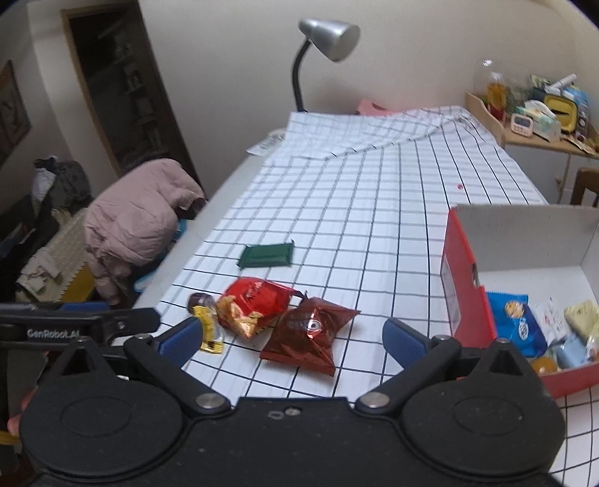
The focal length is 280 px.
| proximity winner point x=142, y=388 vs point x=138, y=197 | Point x=142, y=388 |
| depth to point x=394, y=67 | 81.9 cm |
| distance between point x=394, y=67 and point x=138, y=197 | 110.4 cm |
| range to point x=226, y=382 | 30.2 cm |
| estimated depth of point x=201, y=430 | 4.6 cm |
